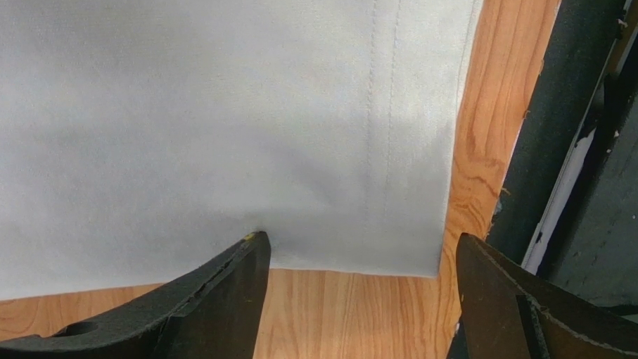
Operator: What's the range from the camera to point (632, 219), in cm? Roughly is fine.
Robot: 18 centimetres
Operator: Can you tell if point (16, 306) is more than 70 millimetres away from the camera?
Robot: yes
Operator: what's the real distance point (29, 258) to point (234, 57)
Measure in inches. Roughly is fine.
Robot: 3 inches
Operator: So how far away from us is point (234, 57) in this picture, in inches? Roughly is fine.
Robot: 5 inches
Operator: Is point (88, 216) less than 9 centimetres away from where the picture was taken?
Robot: no
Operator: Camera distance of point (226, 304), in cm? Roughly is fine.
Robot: 11 centimetres
